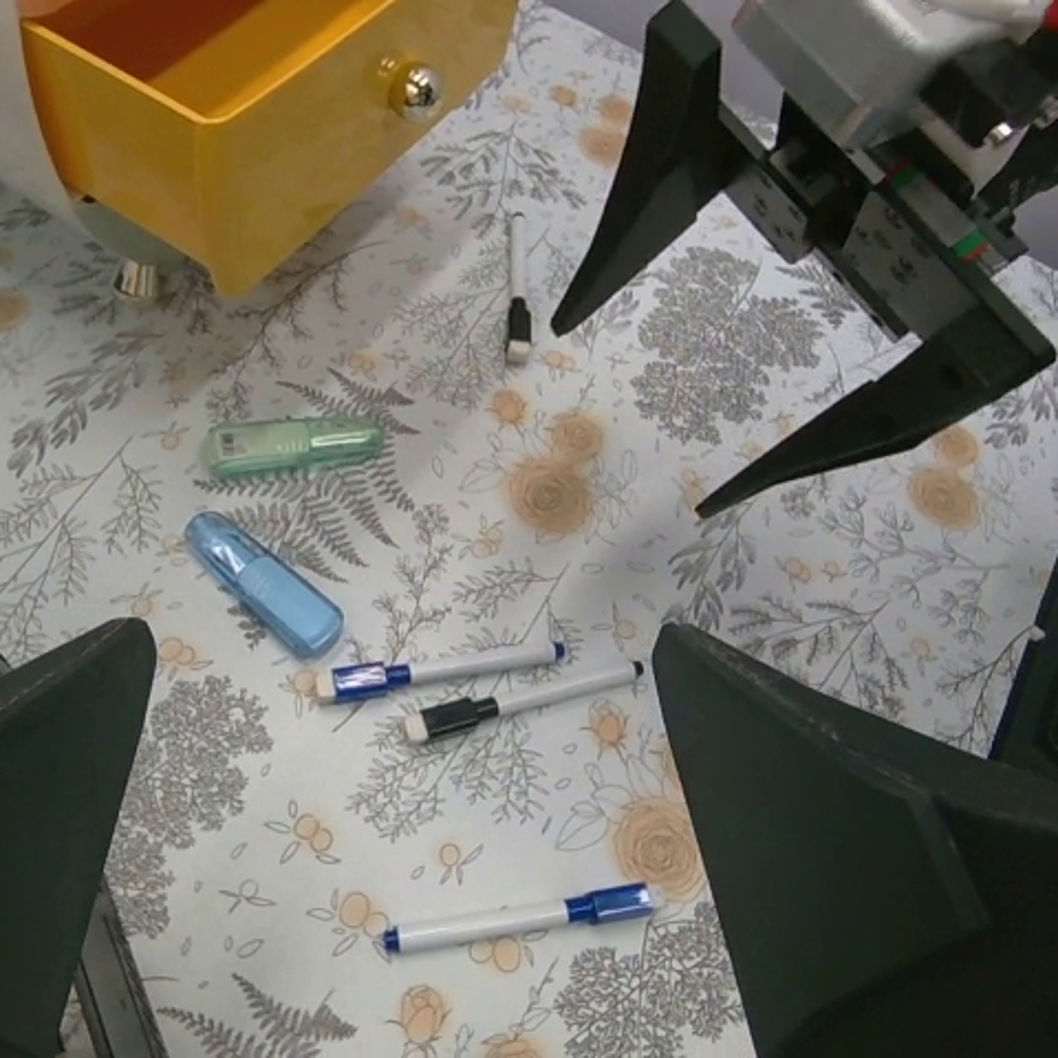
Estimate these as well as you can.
Input: To grasp the blue-capped highlighter at (x=303, y=618), what opening width is needed in metres? Use a full sentence.
Output: The width across the blue-capped highlighter at (x=303, y=618) works out to 0.025 meters.
Input: Figure out the length of the blue-capped highlighter at (x=303, y=618). Measure in metres. Use a full sentence.
Output: Judging from the image, the blue-capped highlighter at (x=303, y=618) is about 0.086 meters long.
